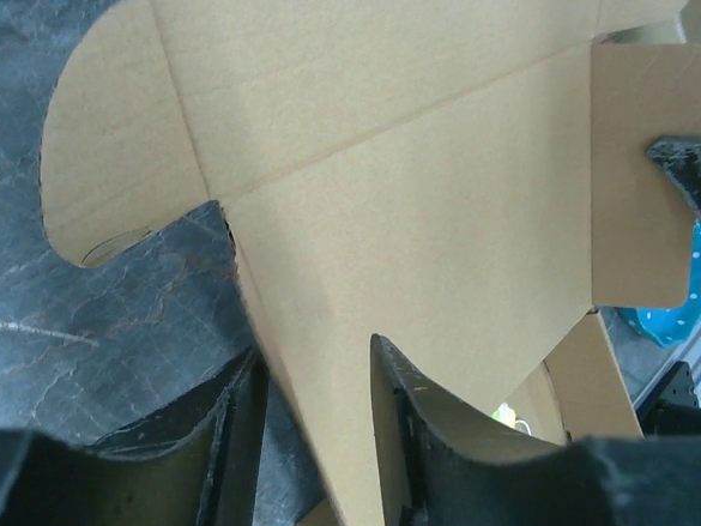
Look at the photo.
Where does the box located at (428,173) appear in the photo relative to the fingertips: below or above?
In the photo, the box located at (428,173) is above the fingertips.
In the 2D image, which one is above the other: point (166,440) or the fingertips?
The fingertips appear above point (166,440) in the 2D image.
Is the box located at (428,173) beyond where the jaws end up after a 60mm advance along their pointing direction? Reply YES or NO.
YES
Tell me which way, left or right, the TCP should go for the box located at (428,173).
That's right.
